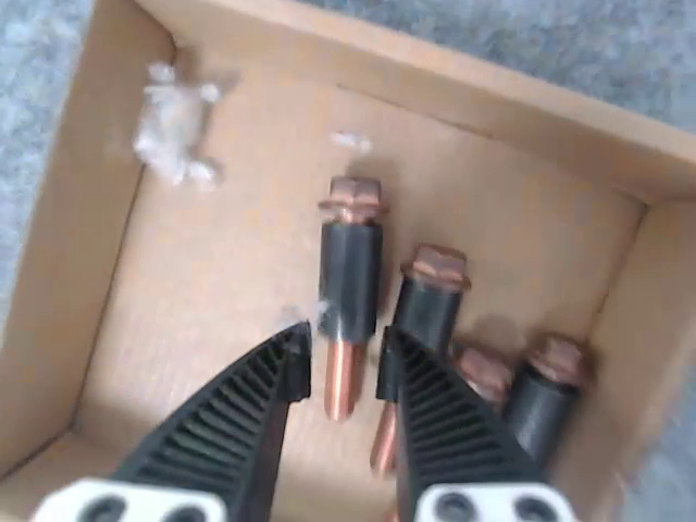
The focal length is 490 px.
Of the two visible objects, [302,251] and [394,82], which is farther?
[302,251]

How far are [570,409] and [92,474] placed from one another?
0.465 ft

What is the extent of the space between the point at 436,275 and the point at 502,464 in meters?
0.06

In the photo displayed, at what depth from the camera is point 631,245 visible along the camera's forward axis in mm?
141

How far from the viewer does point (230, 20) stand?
12.0 cm

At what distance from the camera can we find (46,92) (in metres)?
0.16

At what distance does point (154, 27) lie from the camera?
13.2 centimetres

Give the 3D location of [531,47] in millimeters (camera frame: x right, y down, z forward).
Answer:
(50, -62, 143)

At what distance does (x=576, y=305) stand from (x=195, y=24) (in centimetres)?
13.2

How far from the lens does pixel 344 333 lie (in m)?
0.14

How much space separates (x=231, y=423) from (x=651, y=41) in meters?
0.15

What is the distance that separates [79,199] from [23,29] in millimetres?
77

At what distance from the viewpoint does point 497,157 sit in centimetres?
14.3

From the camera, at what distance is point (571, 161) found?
13.2cm

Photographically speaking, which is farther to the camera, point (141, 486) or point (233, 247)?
point (233, 247)

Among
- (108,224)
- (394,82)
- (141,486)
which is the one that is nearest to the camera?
(141,486)

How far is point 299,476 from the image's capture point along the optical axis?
0.16m

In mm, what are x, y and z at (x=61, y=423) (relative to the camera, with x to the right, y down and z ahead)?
(-94, 51, 156)

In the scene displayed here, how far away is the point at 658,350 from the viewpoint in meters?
0.12

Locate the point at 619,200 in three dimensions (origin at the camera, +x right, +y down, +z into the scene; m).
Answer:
(0.074, -0.018, 0.141)

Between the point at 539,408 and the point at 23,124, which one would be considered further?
the point at 23,124

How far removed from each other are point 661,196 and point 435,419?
0.292 ft

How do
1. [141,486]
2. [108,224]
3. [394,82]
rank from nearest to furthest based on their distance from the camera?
[141,486] → [394,82] → [108,224]
